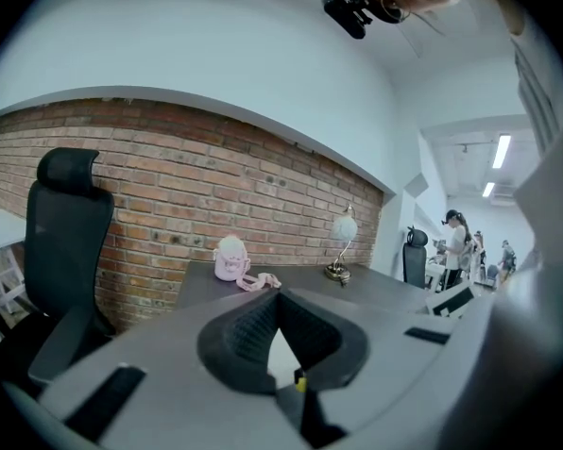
1. what depth is the point at (x=403, y=293) at
Report lengths in mm.
approximately 595 millimetres
2. Of the point at (x=377, y=242) and the point at (x=168, y=152), which has the smaller depth?
the point at (x=168, y=152)
3. Can you tell me which is farther away, the point at (x=180, y=139) or the point at (x=385, y=228)?
the point at (x=385, y=228)
4. Check whether the distance from the camera to the point at (x=304, y=273) exceeds 500 millimetres. Reply YES or NO.
YES
5. Is the point at (x=302, y=149) more than 600 millimetres from where the picture was taken? Reply YES or NO.
YES
